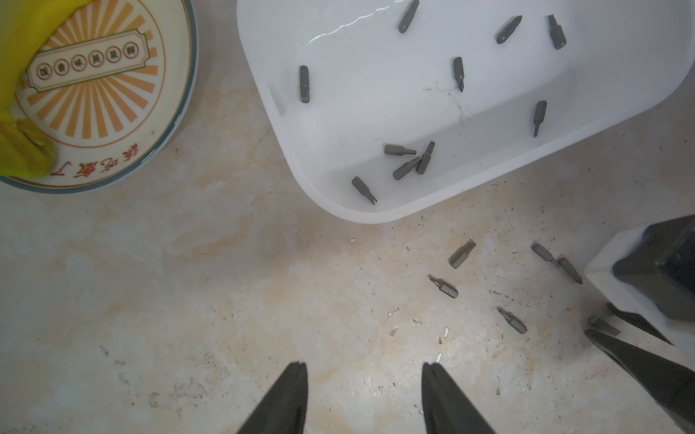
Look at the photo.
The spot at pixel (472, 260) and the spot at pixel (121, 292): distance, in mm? 283mm.
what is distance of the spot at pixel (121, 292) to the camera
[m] 0.201m.
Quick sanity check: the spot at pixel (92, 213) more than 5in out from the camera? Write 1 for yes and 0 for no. 1
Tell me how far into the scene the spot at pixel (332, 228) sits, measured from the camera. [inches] 7.8in.
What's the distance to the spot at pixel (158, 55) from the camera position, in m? 0.198m.
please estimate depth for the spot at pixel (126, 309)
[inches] 7.9in.
